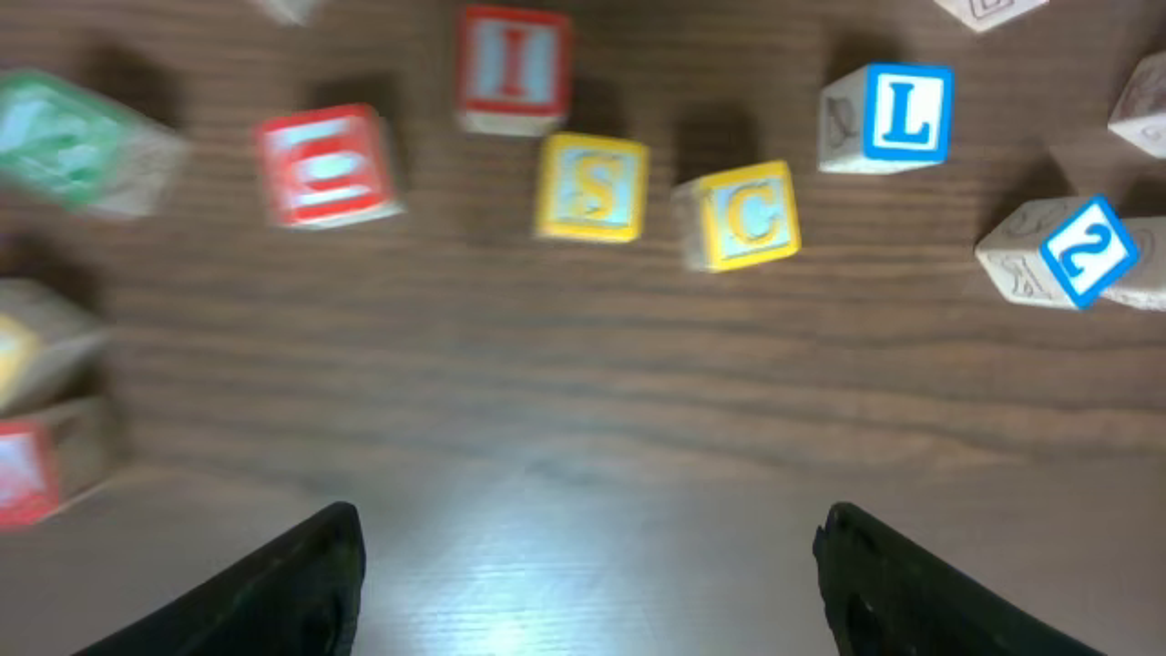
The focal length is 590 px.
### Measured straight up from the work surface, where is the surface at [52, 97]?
30 mm

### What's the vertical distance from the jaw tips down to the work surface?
123 mm

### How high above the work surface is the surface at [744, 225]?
30 mm

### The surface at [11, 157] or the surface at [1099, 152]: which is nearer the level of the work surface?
the surface at [1099, 152]

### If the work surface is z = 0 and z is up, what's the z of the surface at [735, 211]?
30 mm

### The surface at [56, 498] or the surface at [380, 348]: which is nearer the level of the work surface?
the surface at [380, 348]

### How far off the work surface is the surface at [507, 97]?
30 mm

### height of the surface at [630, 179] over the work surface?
30 mm

